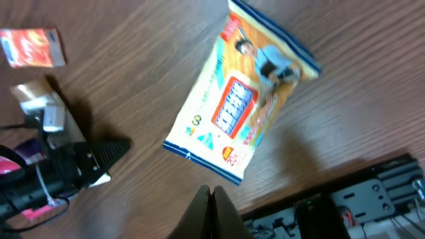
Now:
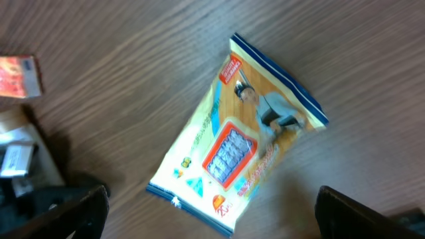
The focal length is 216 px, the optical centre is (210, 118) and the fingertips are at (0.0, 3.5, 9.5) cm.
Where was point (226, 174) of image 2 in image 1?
[232, 125]
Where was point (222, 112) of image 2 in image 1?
[225, 67]
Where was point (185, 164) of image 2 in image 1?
[196, 121]
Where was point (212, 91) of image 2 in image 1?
[216, 49]
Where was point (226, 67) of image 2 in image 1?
[226, 25]
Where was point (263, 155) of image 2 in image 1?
[264, 103]
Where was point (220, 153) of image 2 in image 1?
[225, 106]
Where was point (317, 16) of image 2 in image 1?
out of view
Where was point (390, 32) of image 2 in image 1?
out of view
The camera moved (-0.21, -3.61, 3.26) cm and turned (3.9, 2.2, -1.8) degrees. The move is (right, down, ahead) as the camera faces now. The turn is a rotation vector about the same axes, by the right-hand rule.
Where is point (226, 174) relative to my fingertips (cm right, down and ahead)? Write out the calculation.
Match in image 1: (232, 125)
Lens distortion: small
Without the rotation = (232, 125) rotated by (-3.9, -2.2, 1.8) degrees = (223, 140)
Disparity in y = 140 - 174 = -34 px
Pixels from centre = 140 - 118 = 22 px
Depth = (focal length · move down - pixels from centre · move ahead) / disparity = (216 · (-3.61) - 22 · 3.26) / (-34) = (-779.76 - 71.72) / (-34) = -851.48 / (-34) = 25.0 cm
Right of the camera = (x - centre x) · depth / focal length = (226 - 210) · 25.0 / 216 = 1.9 cm
Down from the camera = (y - centre y) · depth / focal length = (174 - 118) · 25.0 / 216 = 6.5 cm
Offset = (right, down, depth) - fingertips = (1.9, 6.5, 25.0) - (0.0, 3.5, 9.5) = (1.9, 3.0, 15.5) cm
Would the fingertips close on that exact spot? no
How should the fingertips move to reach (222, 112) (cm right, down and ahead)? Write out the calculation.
Match in image 1: (225, 67)
Lens distortion: small
Without the rotation = (225, 67) rotated by (-3.9, -2.2, 1.8) degrees = (218, 83)
Disparity in y = 83 - 112 = -29 px
Pixels from centre = 83 - 118 = -35 px
Depth = (focal length · move down - pixels from centre · move ahead) / disparity = (216 · (-3.61) - (-35) · 3.26) / (-29) = (-779.76 - (-114.1)) / (-29) = -665.66 / (-29) = 23.0 cm
Right of the camera = (x - centre x) · depth / focal length = (222 - 210) · 23.0 / 216 = 1.3 cm
Down from the camera = (y - centre y) · depth / focal length = (112 - 118) · 23.0 / 216 = -0.6 cm
Offset = (right, down, depth) - fingertips = (1.3, -0.6, 23.0) - (0.0, 3.5, 9.5) = (1.3, -4.1, 13.5) cm
Would the fingertips close on that exact spot? no
